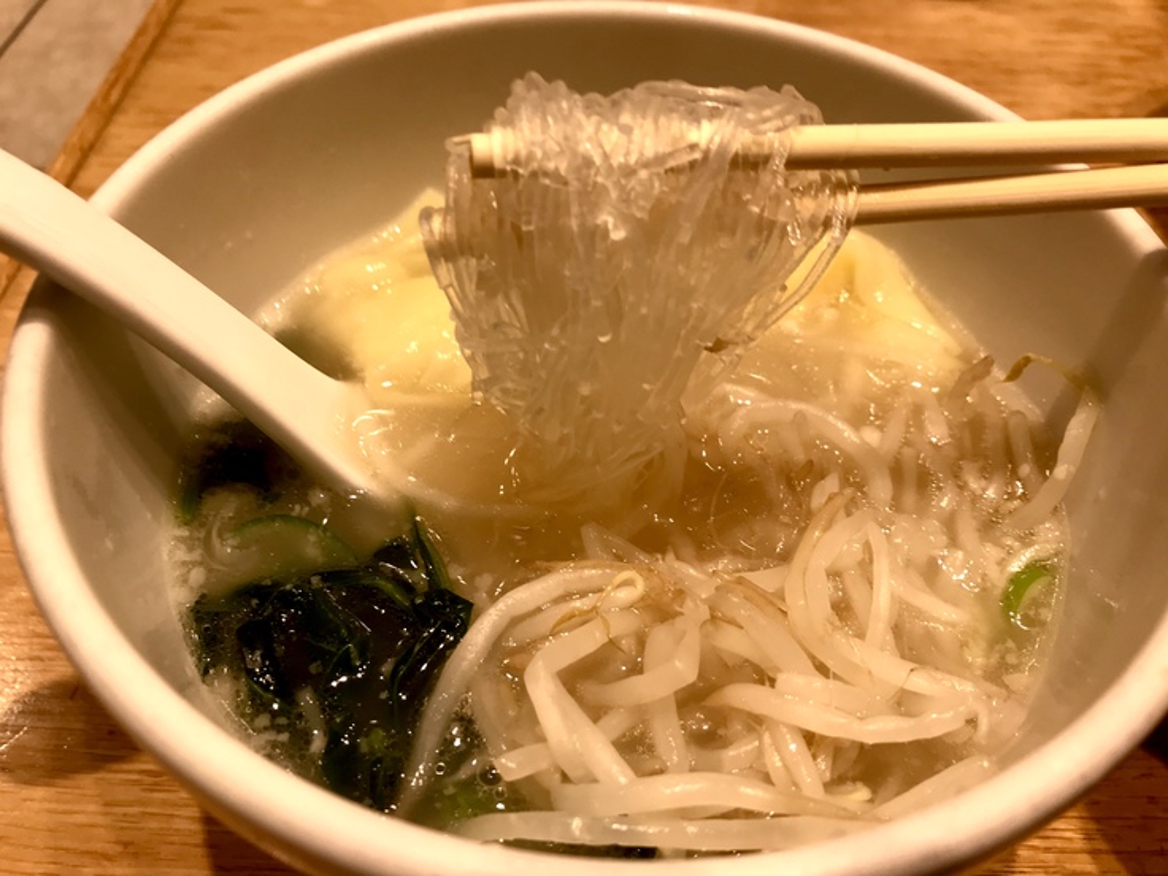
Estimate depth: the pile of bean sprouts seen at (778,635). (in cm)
21.8cm

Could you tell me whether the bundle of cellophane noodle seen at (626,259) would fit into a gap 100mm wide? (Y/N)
Y

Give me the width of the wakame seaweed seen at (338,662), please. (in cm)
3.6cm

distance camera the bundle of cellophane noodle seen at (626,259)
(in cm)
21.3cm

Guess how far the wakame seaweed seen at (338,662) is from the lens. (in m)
0.218m

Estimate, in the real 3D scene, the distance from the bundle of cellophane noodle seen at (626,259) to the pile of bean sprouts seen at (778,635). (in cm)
5.9cm

